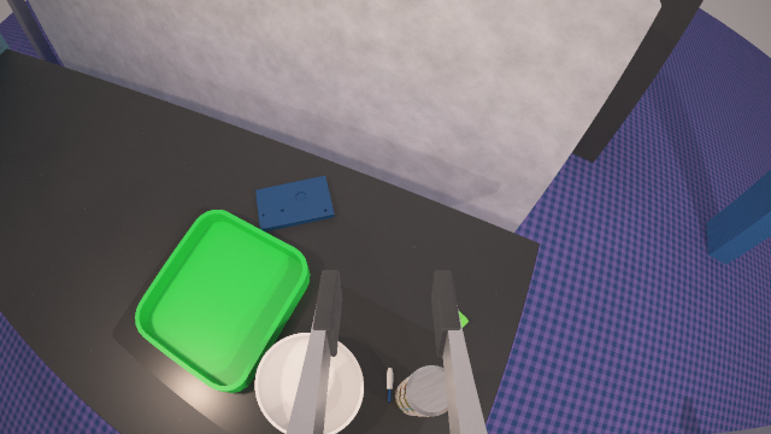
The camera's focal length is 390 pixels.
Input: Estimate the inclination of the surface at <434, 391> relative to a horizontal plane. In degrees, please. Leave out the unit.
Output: 0
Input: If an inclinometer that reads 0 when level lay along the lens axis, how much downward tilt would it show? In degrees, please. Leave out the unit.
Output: 61
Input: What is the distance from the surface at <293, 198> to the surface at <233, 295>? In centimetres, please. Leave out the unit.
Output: 18
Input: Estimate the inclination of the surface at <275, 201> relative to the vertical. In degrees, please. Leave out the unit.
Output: 90
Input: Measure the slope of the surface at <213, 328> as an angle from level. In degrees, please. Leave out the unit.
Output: 0
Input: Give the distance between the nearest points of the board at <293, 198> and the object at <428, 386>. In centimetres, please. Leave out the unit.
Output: 26
